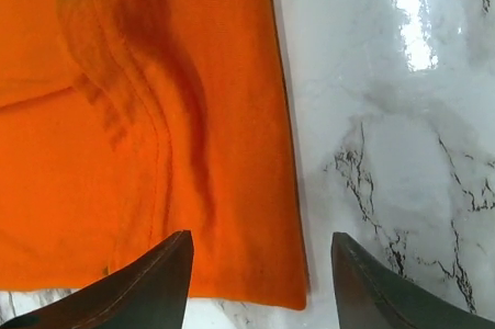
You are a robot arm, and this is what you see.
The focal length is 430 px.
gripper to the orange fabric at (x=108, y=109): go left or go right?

Left.

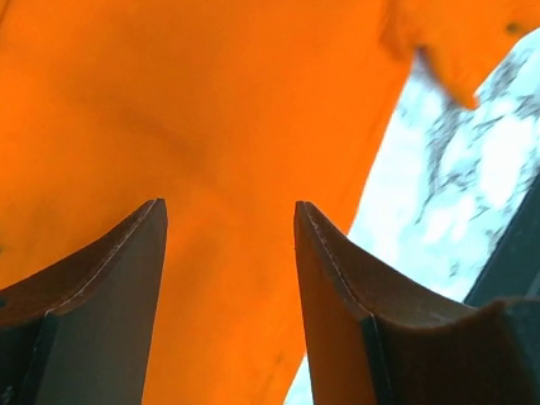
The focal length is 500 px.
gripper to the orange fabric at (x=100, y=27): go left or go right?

Left.

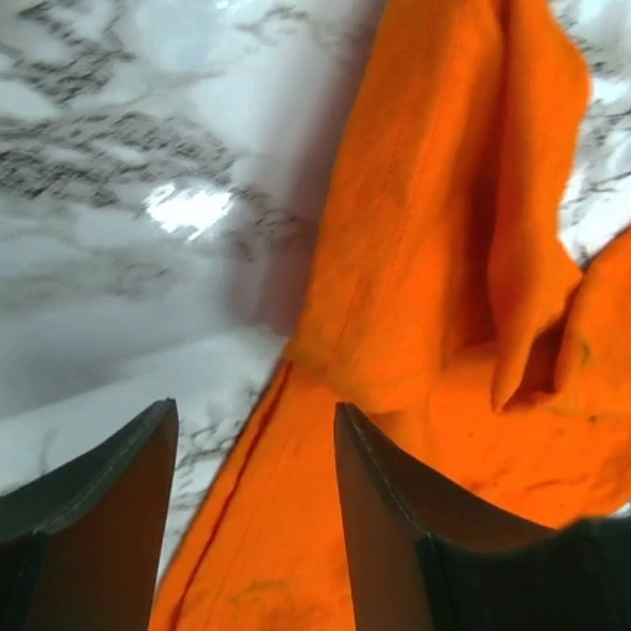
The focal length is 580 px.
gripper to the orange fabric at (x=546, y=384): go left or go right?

Right.

